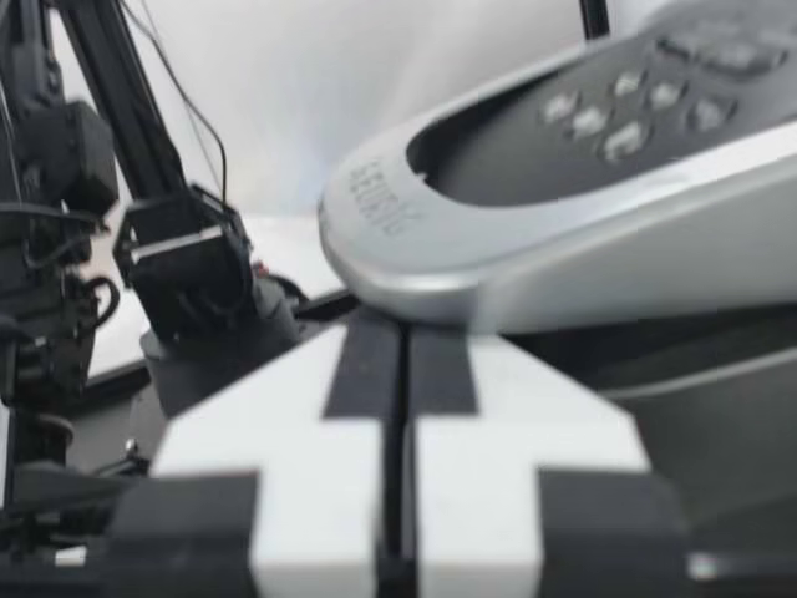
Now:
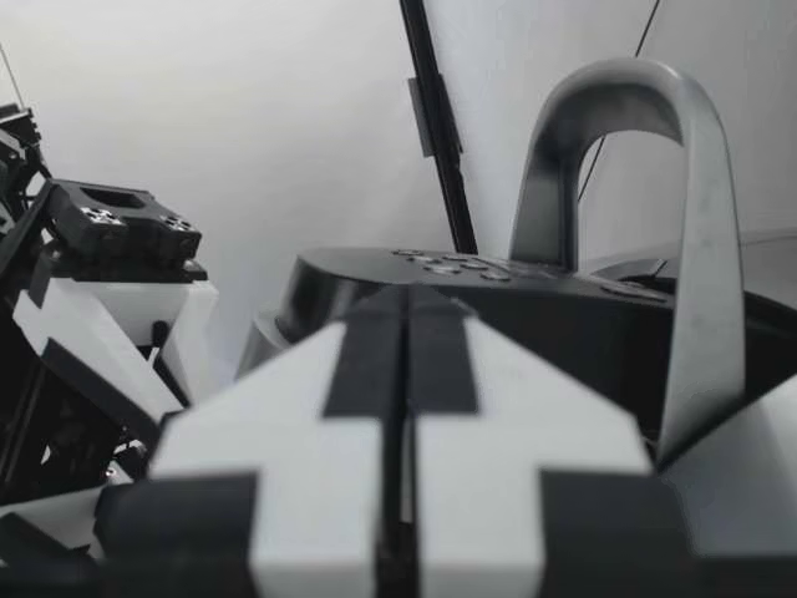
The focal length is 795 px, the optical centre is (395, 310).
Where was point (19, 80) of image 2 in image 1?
out of view
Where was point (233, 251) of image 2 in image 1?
[320, 42]
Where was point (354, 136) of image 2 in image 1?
out of view
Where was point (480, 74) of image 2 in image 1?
out of view
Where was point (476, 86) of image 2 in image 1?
out of view
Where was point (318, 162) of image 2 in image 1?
out of view
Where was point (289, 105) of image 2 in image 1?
out of view
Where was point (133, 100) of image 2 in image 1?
out of view
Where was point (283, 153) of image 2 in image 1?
out of view
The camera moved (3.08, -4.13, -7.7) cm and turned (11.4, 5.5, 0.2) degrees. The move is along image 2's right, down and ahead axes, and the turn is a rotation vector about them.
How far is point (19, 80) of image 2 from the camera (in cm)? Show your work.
In image 1: out of view, so can't triangulate
Depth by eye ≈ 89.4 cm
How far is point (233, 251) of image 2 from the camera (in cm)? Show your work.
In image 1: (320, 42)
Lens distortion: small
Without the rotation = (320, 42) rotated by (-11.4, -5.5, -0.2) degrees = (246, 207)
Shift in y = 207 − 251 = -44 px
Pixels from centre = 207 − 310 = -103 px
Depth = (focal length × move down − pixels from centre × move ahead) / shift = (795 × (-4.13) − (-103) × (-7.7)) / (-44) = (-3283.35 − 793.1) / (-44) = -4076.45 / (-44) = 92.6 cm
